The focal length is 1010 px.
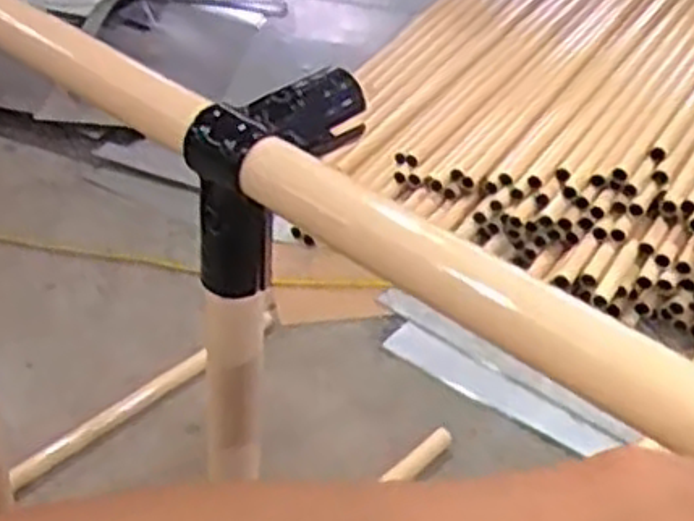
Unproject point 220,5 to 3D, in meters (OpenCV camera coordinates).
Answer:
(-0.281, -0.566, 2.248)

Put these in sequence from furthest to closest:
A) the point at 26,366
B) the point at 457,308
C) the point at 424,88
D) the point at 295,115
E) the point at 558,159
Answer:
1. the point at 424,88
2. the point at 558,159
3. the point at 26,366
4. the point at 295,115
5. the point at 457,308

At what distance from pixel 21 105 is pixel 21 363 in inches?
25.71

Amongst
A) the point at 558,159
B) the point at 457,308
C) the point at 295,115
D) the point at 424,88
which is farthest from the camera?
the point at 424,88

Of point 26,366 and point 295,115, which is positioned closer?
point 295,115

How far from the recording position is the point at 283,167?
0.406 m

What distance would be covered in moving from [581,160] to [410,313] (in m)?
0.380

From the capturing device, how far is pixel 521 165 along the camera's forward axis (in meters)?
1.741

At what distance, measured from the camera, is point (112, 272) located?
1583 millimetres

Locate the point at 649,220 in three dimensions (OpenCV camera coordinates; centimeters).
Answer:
(46.7, -6.1, 160.0)

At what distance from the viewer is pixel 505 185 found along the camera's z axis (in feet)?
5.473

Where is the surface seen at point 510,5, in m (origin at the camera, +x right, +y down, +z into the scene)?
(0.367, -0.575, 2.322)

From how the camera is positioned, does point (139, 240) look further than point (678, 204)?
Yes

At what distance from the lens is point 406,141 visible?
1971 millimetres

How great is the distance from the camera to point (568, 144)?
1734 millimetres

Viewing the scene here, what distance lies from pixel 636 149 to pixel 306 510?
1.459 meters

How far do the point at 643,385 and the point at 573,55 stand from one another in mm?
1898

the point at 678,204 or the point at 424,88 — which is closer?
the point at 678,204

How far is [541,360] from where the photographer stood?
13.47 inches

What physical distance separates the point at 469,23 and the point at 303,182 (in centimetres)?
193.5

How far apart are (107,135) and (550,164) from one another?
805mm

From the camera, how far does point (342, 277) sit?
1628 mm

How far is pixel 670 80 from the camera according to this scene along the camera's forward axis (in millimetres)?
1866
